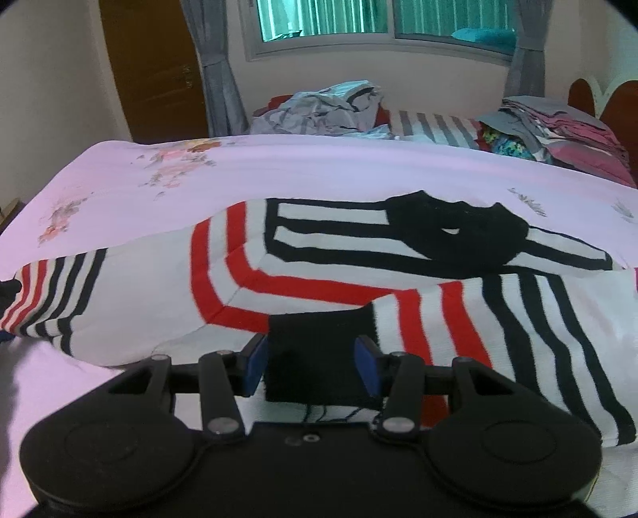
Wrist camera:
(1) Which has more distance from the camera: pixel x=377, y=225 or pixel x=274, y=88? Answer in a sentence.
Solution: Pixel x=274, y=88 is more distant.
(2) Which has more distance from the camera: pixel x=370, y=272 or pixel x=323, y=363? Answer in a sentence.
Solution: Pixel x=370, y=272 is more distant.
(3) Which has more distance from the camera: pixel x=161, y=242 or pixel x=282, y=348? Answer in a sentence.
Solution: Pixel x=161, y=242 is more distant.
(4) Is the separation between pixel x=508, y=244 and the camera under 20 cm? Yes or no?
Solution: no
